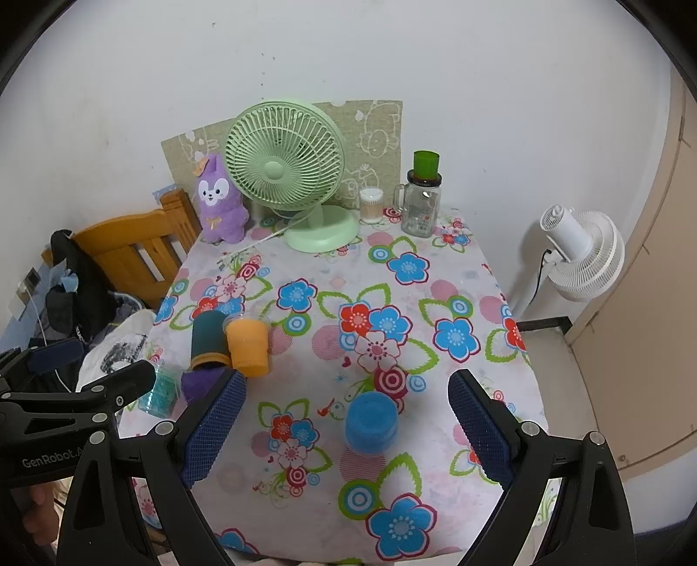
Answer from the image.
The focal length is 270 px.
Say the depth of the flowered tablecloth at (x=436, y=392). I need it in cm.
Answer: I'd say 34.9 centimeters.
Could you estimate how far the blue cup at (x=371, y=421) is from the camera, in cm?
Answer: Around 25.8 centimeters.
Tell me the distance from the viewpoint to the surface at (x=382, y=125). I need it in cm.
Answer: Looks like 51.2 centimeters.
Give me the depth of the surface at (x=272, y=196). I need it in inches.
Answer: Estimated at 17.0 inches.
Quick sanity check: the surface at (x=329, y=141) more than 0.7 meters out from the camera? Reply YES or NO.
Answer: NO.
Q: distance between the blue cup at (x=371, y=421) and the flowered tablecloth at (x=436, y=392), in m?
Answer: Looks like 0.136 meters.
